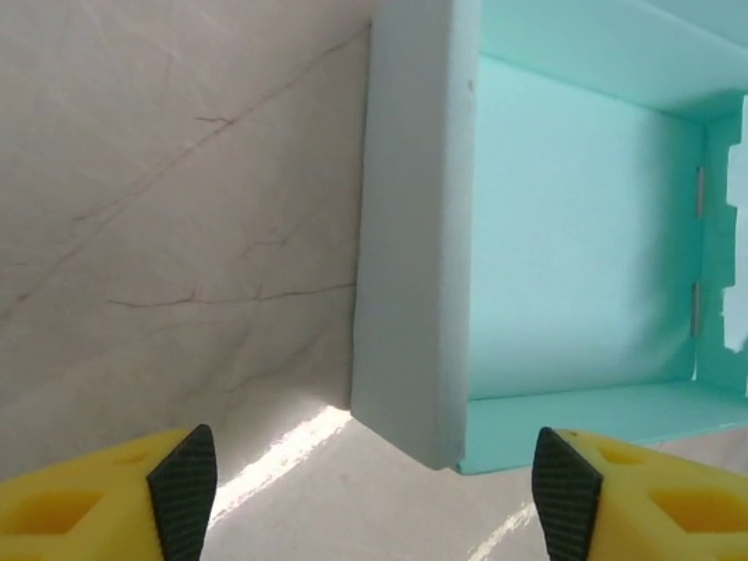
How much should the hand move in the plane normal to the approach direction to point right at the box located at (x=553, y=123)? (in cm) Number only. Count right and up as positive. +5.6, +3.4
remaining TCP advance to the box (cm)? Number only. 10.2
